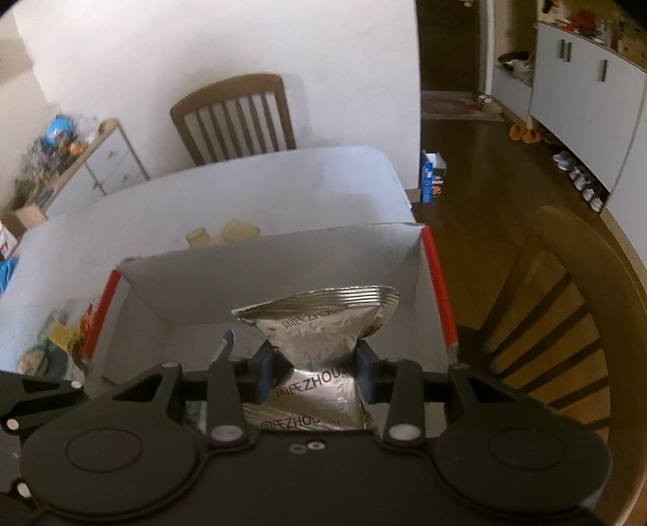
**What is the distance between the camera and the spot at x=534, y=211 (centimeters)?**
132.4 centimeters.

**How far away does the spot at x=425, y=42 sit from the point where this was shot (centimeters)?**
187.4 centimeters.

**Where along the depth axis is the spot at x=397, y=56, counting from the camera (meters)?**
0.886 meters.

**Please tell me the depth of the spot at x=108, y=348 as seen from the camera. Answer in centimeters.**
21.4 centimeters.

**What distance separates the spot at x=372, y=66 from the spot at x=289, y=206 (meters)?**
0.902 meters.

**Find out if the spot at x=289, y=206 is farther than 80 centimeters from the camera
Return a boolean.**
False

